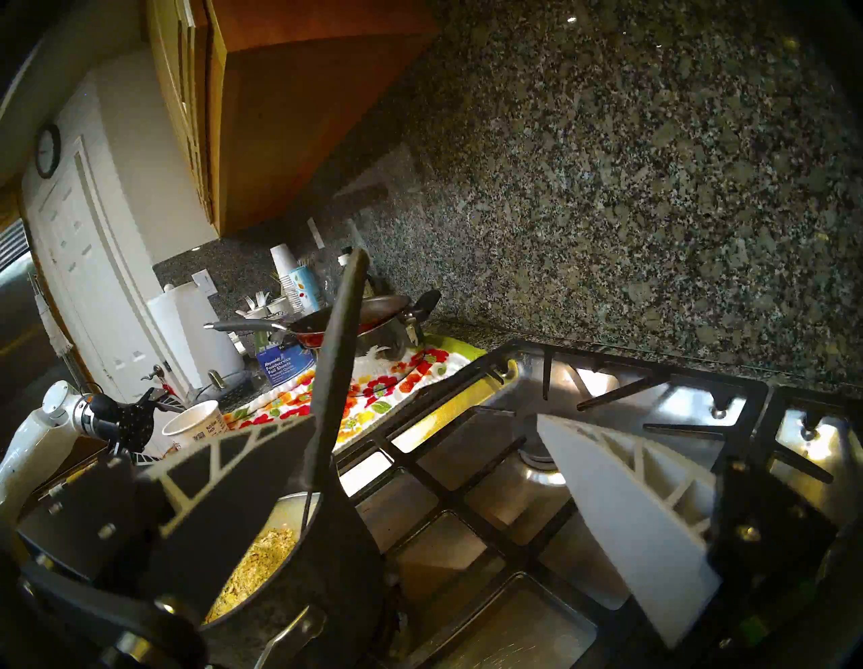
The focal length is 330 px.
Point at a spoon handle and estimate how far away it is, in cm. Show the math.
Pixel: (337, 374)
Endpoints: (313, 491), (355, 250)
Apparent span = sqrt((355 - 313)**2 + (491 - 250)**2) = 245 px
Actual span ~ 12.3 cm
Distance = focal length * actual span / apparent span = 330 * 12.3 / 245 = 16.6 cm
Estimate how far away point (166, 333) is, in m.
0.80
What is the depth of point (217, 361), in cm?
84.3
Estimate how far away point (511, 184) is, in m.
0.43
